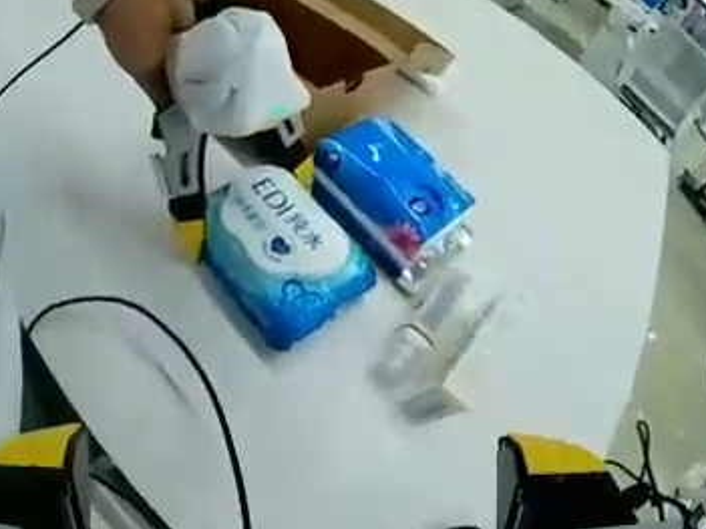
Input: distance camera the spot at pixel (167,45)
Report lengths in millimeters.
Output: 226 millimeters
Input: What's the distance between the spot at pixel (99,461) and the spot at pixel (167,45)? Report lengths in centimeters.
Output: 30.1 centimeters
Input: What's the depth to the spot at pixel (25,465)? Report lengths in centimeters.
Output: 6.8 centimeters
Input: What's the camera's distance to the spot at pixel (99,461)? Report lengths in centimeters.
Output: 24.9 centimeters
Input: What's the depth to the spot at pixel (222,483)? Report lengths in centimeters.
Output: 26.5 centimeters
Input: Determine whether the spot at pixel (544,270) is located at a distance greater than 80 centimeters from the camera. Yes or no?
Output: no
